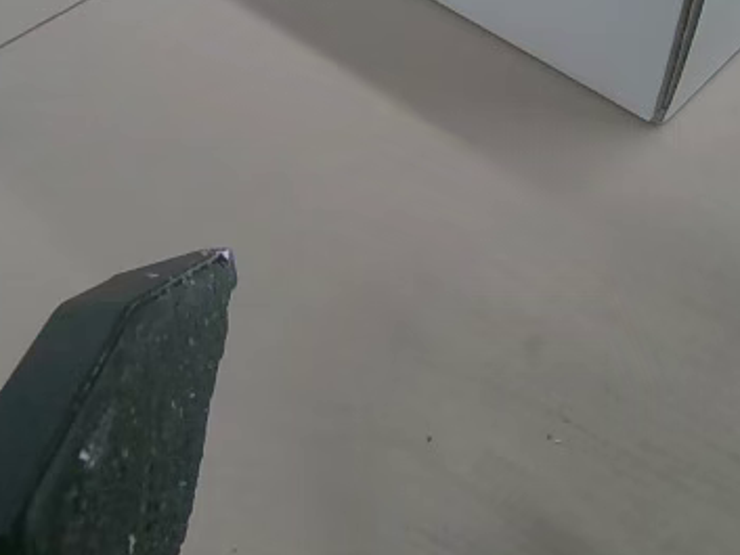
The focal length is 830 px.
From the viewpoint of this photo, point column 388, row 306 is 176 millimeters away.
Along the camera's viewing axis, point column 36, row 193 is 206 millimeters out.
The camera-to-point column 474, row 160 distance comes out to 199 millimeters.
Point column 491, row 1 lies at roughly 213 millimeters from the camera.
